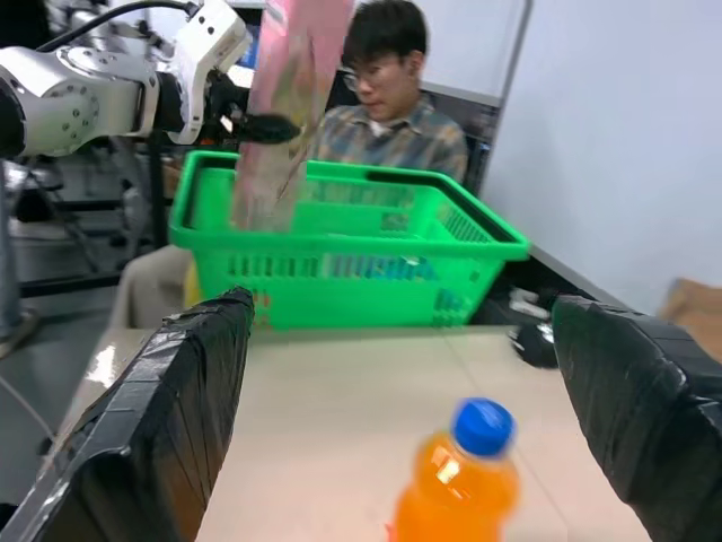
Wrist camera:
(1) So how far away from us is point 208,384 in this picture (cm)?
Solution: 7 centimetres
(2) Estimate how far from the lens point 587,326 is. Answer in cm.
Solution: 9 centimetres
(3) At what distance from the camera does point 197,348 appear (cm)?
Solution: 7 centimetres
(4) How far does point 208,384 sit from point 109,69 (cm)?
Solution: 35 centimetres
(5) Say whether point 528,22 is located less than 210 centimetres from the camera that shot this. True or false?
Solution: true
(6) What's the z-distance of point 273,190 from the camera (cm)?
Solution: 51 centimetres
